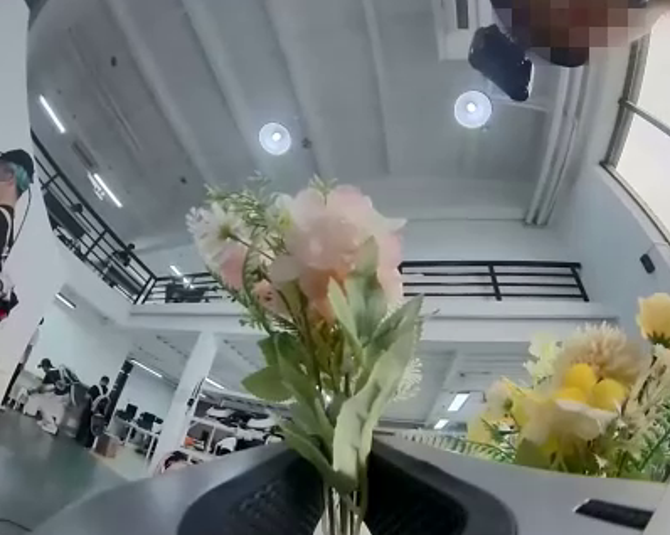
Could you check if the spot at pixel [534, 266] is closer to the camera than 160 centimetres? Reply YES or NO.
NO.
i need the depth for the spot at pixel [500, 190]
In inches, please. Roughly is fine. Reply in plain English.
From where the picture was taken, the spot at pixel [500, 190] is about 159 inches away.
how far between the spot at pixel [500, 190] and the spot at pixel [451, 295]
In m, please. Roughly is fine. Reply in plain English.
As the crow flies, the spot at pixel [500, 190] to the spot at pixel [451, 295] is 2.54 metres.
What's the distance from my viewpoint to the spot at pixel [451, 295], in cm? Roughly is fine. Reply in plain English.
From where the picture was taken, the spot at pixel [451, 295] is about 289 centimetres away.
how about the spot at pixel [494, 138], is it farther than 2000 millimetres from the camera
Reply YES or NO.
YES.
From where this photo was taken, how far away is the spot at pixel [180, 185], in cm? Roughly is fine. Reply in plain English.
The distance from the camera to the spot at pixel [180, 185] is 550 centimetres.
